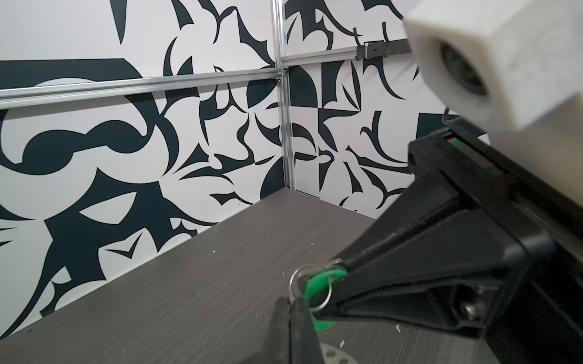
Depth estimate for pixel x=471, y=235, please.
approximately 8.7 centimeters
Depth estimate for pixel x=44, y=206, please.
approximately 49.3 centimeters
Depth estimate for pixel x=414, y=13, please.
approximately 6.3 centimeters
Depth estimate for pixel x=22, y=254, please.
approximately 48.5 centimeters
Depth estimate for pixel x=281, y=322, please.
approximately 8.2 centimeters
